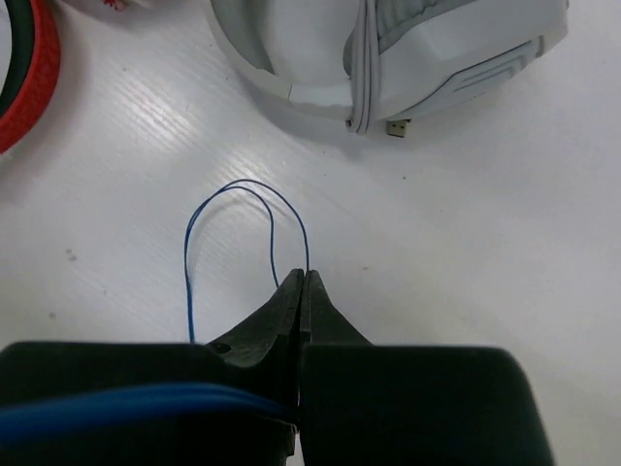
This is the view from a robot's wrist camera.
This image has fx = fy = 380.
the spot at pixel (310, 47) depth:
26 cm.
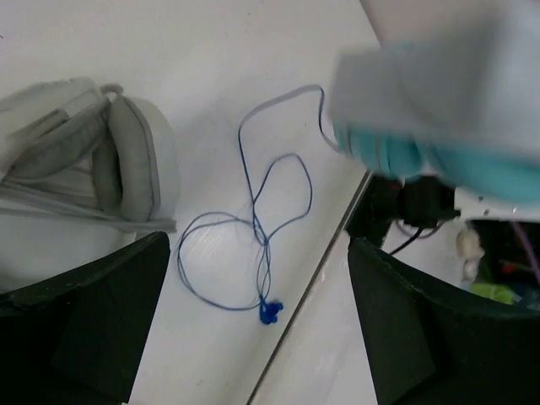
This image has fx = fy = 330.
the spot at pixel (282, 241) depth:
49 cm.
